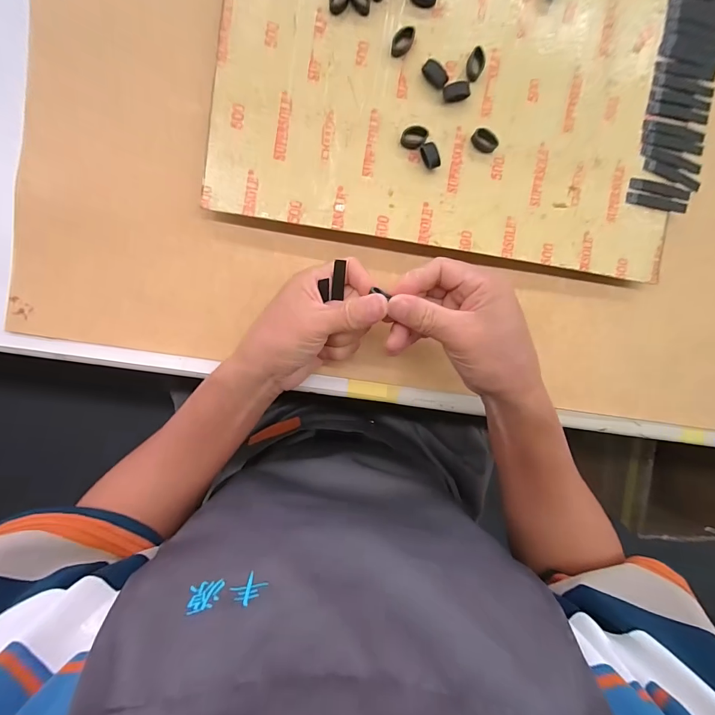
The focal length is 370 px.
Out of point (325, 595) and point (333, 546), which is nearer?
point (325, 595)

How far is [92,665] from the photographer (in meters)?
0.160

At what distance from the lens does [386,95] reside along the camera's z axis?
29.9 centimetres

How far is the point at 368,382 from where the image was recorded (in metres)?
0.338

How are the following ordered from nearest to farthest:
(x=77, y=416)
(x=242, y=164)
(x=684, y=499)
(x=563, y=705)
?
(x=563, y=705) → (x=242, y=164) → (x=684, y=499) → (x=77, y=416)

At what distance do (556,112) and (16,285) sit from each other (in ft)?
1.549

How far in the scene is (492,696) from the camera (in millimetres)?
161

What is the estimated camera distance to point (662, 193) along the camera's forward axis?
1.072 feet

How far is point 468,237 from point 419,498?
22.4 cm

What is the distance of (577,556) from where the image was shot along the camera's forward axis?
298mm

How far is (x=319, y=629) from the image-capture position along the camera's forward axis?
0.562ft

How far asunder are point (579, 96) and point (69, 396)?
67.30 inches

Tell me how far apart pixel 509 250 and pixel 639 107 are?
16.7 centimetres

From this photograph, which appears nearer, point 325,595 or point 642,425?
point 325,595

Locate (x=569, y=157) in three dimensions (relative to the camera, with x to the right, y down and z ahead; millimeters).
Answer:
(182, -171, 317)

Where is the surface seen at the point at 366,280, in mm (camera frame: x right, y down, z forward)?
(7, -58, 278)

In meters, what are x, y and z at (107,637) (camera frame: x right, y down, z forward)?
(-0.117, 0.131, 0.173)

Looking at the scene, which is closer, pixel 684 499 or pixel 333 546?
pixel 333 546

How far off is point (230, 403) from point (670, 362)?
40.9cm

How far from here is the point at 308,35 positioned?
292 mm

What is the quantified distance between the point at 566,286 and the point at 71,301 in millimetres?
435

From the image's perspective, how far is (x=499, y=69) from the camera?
12.01 inches

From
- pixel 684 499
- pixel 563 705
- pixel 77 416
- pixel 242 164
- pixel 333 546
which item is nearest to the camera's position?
pixel 563 705
